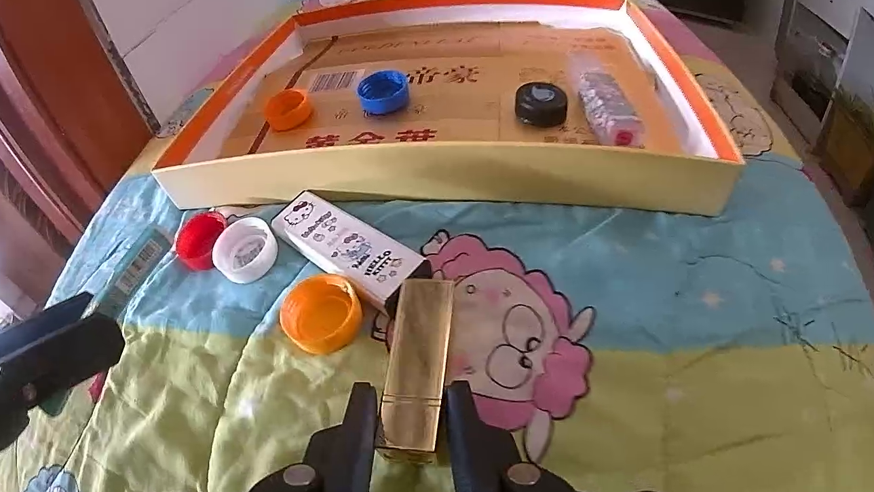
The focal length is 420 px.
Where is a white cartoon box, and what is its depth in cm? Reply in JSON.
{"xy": [353, 251], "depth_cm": 16.3}
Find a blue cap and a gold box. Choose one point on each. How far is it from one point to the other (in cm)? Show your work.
Blue cap: at (382, 92), depth: about 23.6 cm
Gold box: at (418, 356), depth: about 13.2 cm
Difference in the image plane: about 14.2 cm
Depth difference = 23.6 - 13.2 = 10.4 cm
Total distance = sqrt(difference in the image plane^2 + depth difference^2) = sqrt(14.2^2 + 10.4^2) = 17.6 cm
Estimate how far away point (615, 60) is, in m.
0.24
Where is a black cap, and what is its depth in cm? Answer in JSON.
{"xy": [541, 102], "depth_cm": 19.8}
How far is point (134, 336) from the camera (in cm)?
17.2
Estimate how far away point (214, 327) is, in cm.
16.7
